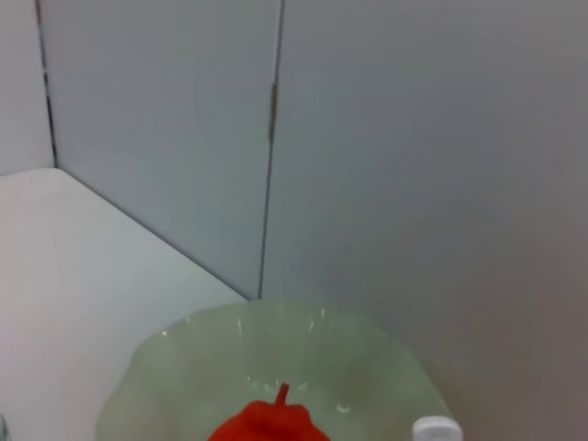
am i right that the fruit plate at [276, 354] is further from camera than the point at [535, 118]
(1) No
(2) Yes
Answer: (2) Yes
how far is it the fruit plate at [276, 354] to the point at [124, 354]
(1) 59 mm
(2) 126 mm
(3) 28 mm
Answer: (2) 126 mm
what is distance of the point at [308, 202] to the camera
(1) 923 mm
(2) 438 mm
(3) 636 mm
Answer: (2) 438 mm
